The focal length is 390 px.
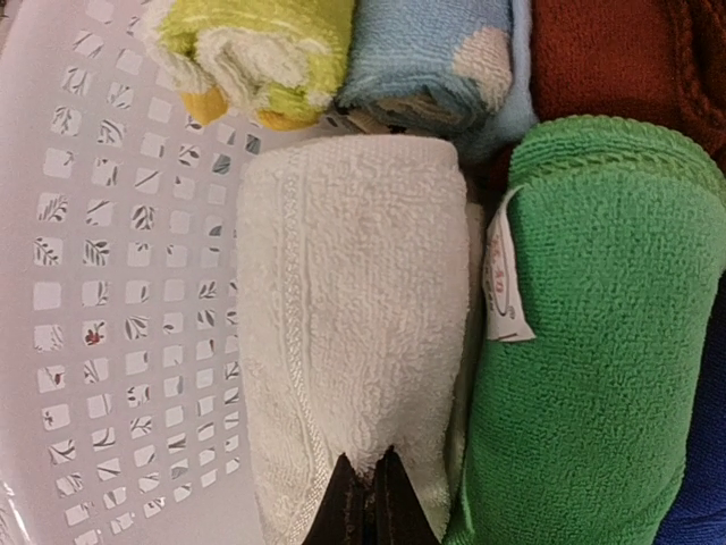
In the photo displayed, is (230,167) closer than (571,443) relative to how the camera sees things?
No

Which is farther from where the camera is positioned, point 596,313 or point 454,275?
point 454,275

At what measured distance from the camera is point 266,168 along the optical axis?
8.8 cm

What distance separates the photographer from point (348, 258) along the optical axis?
0.083m

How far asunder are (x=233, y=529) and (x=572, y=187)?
17.2 cm

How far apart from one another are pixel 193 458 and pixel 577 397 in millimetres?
120

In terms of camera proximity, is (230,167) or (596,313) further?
(230,167)

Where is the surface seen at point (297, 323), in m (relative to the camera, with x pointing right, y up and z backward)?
(-0.015, -0.012, -0.086)

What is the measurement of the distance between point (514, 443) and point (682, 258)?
5.2 cm

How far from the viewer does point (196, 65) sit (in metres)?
0.083

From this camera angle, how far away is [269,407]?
0.303ft

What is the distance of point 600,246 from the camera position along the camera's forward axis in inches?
2.47

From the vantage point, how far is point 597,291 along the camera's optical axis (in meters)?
0.063

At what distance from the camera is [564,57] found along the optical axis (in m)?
0.078

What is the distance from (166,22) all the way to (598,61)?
0.100 metres

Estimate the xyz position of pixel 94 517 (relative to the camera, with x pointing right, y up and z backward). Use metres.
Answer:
(-0.077, -0.070, -0.076)

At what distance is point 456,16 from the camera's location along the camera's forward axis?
7.7 cm
